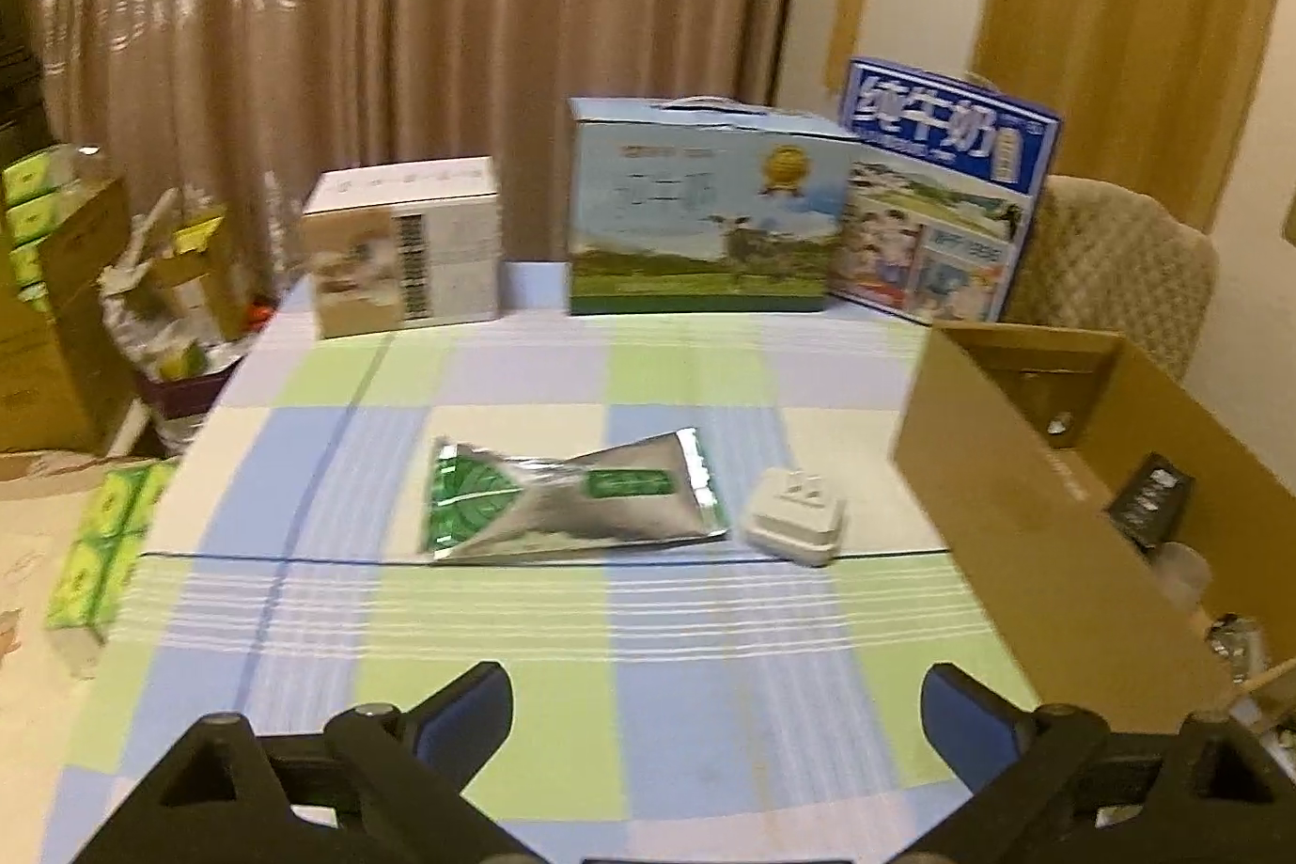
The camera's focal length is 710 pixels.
Would the black carton @ <1150, 494> have to move leftward in the picture to reach its centre? -> Yes
If the open cardboard box @ <1066, 508> were knocked straight sideways toward the farther of the photo's left and right edges, which edge would it head for, left or right? -> Left
If arms enter from the left and right edges of the photo and the nearer arm always does the grasp, should the left arm take the dark blue milk case @ <944, 188>? -> No
